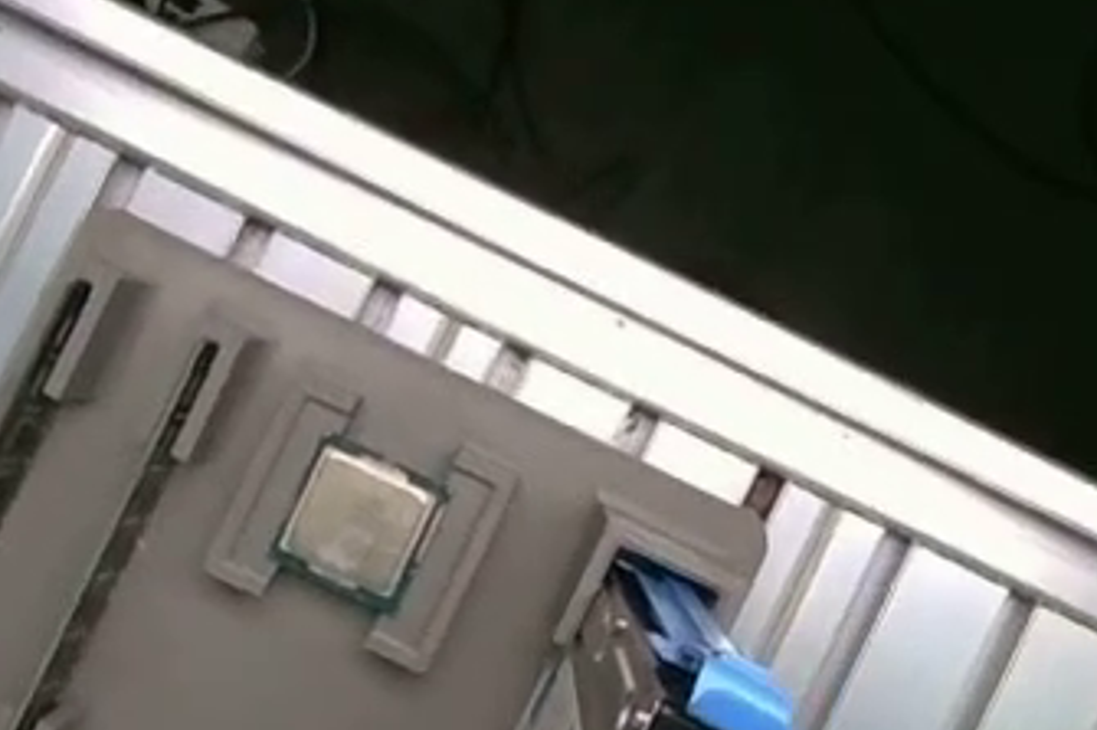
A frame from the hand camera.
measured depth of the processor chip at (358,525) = 341 mm
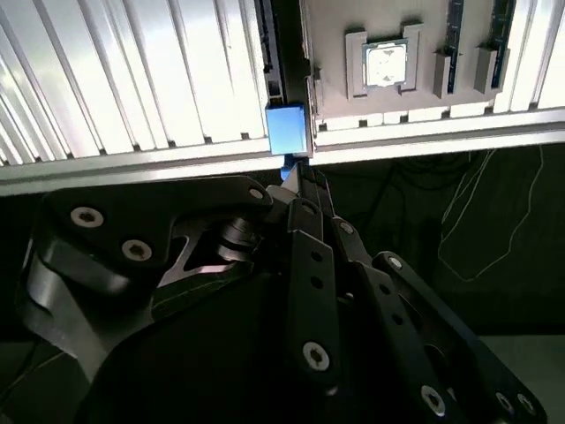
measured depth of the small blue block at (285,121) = 188 mm
